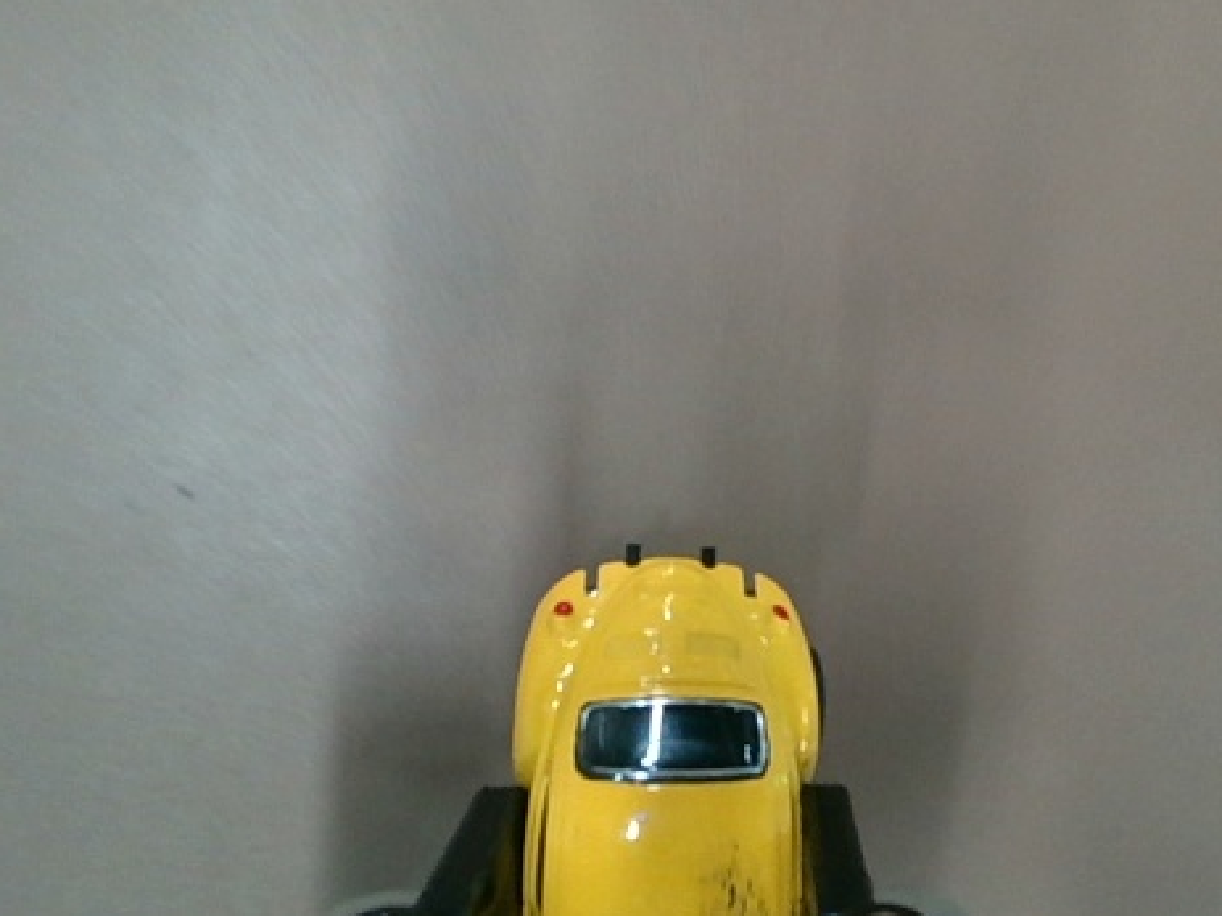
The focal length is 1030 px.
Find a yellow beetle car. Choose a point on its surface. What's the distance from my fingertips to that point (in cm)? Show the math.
Where the fingertips would meet: at (659, 841), depth ≈ 16.4 cm
Yellow beetle car: at (666, 745), depth ≈ 14.5 cm
Ahead = object depth − fingertip depth = 14.5 − 16.4 = -1.9 cm
Right of the fingertips ≈ 0.2 cm
Down from the fingertips ≈ -2.1 cm
Total distance = √(ahead² + right² + down²) = √((-1.9)² + 0.2² + (-2.1)²) = 2.8 cm
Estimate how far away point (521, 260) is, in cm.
19.0
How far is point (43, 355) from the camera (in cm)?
17.5
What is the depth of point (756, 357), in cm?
20.0
